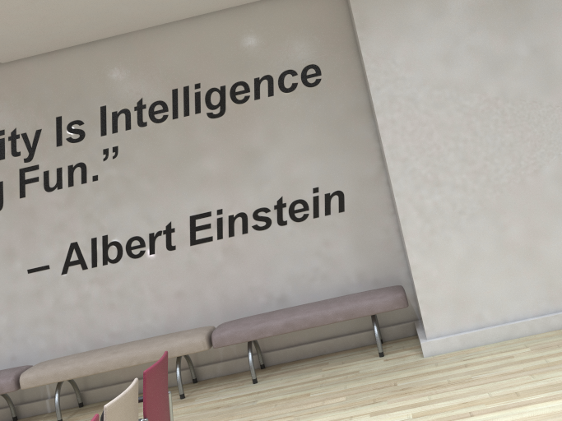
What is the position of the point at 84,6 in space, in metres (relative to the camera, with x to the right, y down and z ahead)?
(-1.63, -1.69, 6.07)

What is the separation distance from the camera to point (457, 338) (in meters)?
6.15

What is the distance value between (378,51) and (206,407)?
3.36 m

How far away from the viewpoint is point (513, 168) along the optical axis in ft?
19.9

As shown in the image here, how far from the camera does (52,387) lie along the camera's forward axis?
757cm

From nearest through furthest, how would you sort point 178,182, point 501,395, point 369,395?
point 501,395 < point 369,395 < point 178,182

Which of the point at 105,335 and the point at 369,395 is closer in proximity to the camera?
the point at 369,395

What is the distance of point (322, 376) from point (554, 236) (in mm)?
2320

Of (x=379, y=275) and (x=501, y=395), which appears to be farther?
(x=379, y=275)

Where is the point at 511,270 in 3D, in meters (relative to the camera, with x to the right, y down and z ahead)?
(1.95, 0.51, 6.12)

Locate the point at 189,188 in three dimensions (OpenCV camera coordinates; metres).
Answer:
(-0.90, -0.22, 7.28)

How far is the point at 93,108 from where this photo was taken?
7.35 metres

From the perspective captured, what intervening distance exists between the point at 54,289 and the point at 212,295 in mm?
1604

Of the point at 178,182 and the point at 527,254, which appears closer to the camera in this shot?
the point at 527,254

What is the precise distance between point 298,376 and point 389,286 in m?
1.19

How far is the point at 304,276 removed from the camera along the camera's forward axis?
7.20m

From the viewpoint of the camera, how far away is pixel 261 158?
7178 millimetres

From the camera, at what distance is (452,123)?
6.11 m

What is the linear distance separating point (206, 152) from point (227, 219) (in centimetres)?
69

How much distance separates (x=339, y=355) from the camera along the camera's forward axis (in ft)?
22.9

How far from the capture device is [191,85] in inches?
284

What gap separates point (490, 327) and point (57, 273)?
167 inches

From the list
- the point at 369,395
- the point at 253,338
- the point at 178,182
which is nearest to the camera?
the point at 369,395
